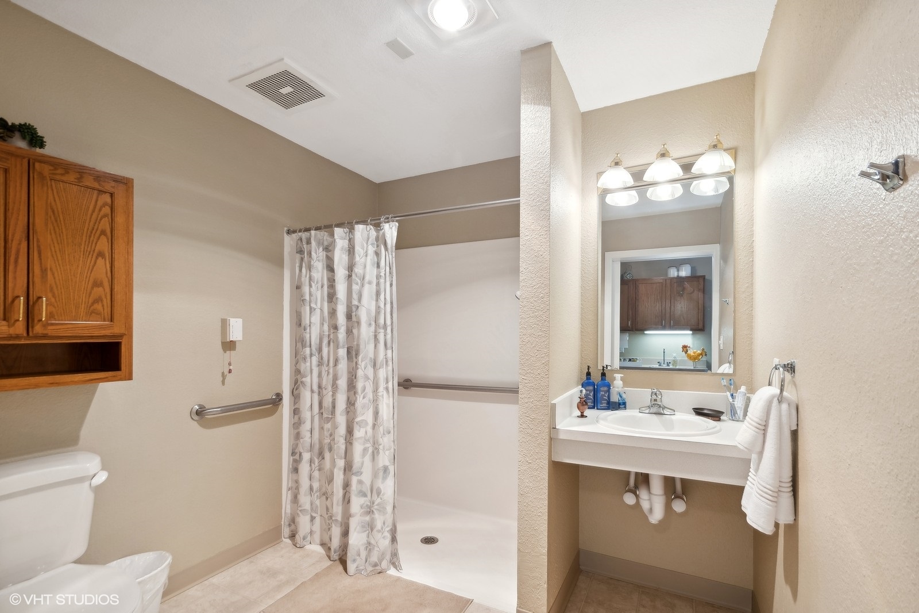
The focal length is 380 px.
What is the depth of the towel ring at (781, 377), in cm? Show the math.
Edges: (794, 360), (777, 401)
True span ≈ 14.0 cm
Span in pixels = √((794 − 777)² + (401 − 360)²) = 44 px
Depth = focal length × true span / span in pixels = 380 × 14.0 / 44 = 120.9 cm
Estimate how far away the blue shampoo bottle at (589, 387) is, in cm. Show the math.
Edges: (588, 366), (588, 408)
True span ≈ 21.8 cm
Span in pixels = 408 − 366 = 42 px
Depth = focal length × true span / span in pixels = 380 × 21.8 / 42 = 197.2 cm
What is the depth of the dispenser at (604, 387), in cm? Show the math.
Edges: (604, 365), (604, 410)
True span ≈ 22.6 cm
Span in pixels = 410 − 365 = 45 px
Depth = focal length × true span / span in pixels = 380 × 22.6 / 45 = 190.8 cm
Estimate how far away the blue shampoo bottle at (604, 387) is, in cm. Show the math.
Edges: (604, 365), (604, 410)
True span ≈ 22.6 cm
Span in pixels = 410 − 365 = 45 px
Depth = focal length × true span / span in pixels = 380 × 22.6 / 45 = 190.8 cm
